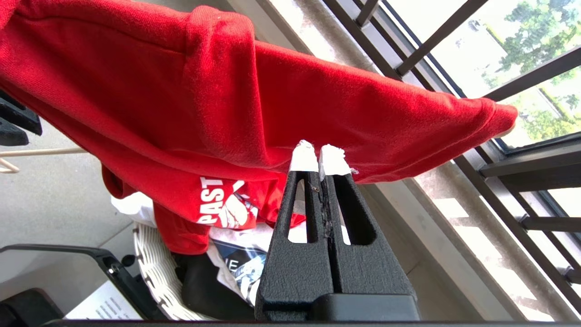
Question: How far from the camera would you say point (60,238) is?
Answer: The camera is 77.5 cm from point (60,238).

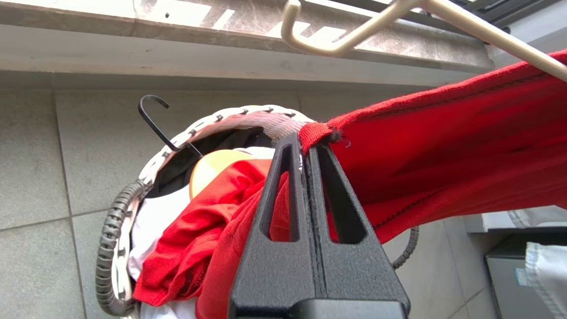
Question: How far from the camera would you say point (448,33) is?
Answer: The camera is 101.7 cm from point (448,33).

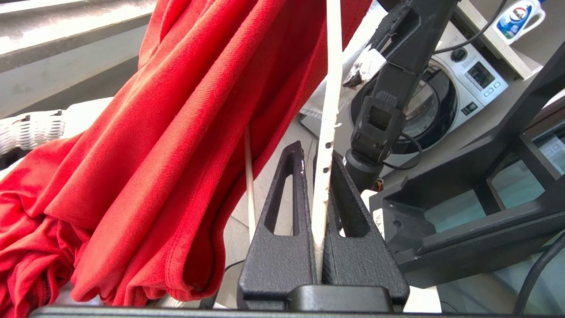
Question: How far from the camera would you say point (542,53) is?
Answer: The camera is 125.3 cm from point (542,53).

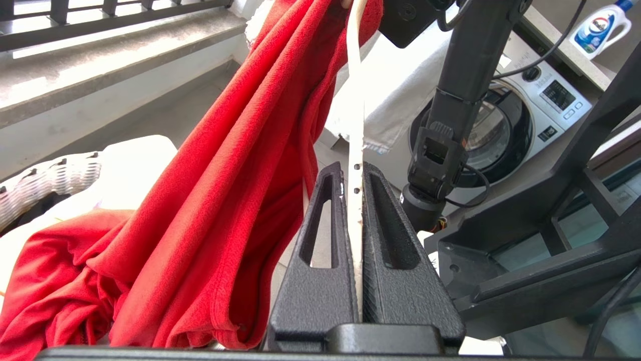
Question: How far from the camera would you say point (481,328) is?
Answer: The camera is 24.1 cm from point (481,328).

